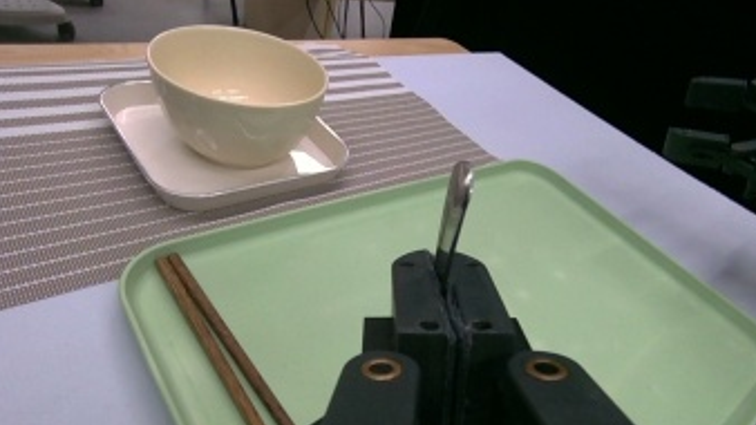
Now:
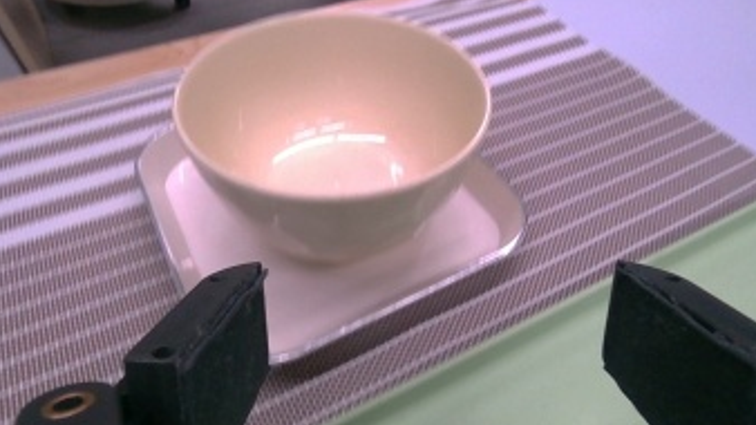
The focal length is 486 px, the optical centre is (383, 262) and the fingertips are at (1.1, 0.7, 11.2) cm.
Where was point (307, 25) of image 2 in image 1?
[222, 33]
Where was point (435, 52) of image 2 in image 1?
[297, 56]
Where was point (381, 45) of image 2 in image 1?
[266, 51]
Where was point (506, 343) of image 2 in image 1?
[329, 207]
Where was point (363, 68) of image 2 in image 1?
[254, 62]
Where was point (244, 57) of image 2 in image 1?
[183, 41]
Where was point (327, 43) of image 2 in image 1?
[233, 45]
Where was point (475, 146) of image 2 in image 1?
[315, 95]
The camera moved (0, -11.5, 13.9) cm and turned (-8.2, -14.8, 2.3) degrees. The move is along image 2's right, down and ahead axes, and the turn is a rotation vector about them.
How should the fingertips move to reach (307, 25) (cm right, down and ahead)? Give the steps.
Match in image 1: (222, 33)
Lens distortion: small
With the camera's turn undone = (222, 33) rotated by (8.2, 14.8, -2.3) degrees = (335, -39)
Disparity in y = -39 − 25 = -64 px
Pixels from centre = -39 − 262 = -301 px
Depth = (focal length × move down − pixels from centre × move ahead) / disparity = (486 × (-11.5) − (-301) × 13.9) / (-64) = (-5589 − (-4183.9)) / (-64) = -1405.1 / (-64) = 22.0 cm
Right of the camera = (x − centre x) × depth / focal length = (307 − 383) × 22.0 / 486 = -3.4 cm
Down from the camera = (y − centre y) × depth / focal length = (25 − 262) × 22.0 / 486 = -10.7 cm
From the fingertips = (right, down, depth) − fingertips = (-3.4, -10.7, 22.0) − (1.1, 0.7, 11.2) = (-4.5, -11.4, 10.8) cm
Is that point where the fingertips would close? no
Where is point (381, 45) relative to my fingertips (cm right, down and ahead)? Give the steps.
Match in image 1: (266, 51)
Lens distortion: small
With the camera's turn undone = (266, 51) rotated by (8.2, 14.8, -2.3) degrees = (380, -27)
Disparity in y = -27 − 45 = -72 px
Pixels from centre = -27 − 262 = -289 px
Depth = (focal length × move down − pixels from centre × move ahead) / disparity = (486 × (-11.5) − (-289) × 13.9) / (-72) = (-5589 − (-4017.1)) / (-72) = -1571.9 / (-72) = 21.8 cm
Right of the camera = (x − centre x) × depth / focal length = (381 − 383) × 21.8 / 486 = -0.1 cm
Down from the camera = (y − centre y) × depth / focal length = (45 − 262) × 21.8 / 486 = -9.7 cm
From the fingertips = (right, down, depth) − fingertips = (-0.1, -9.7, 21.8) − (1.1, 0.7, 11.2) = (-1.2, -10.4, 10.6) cm
Is that point where the fingertips would close? no
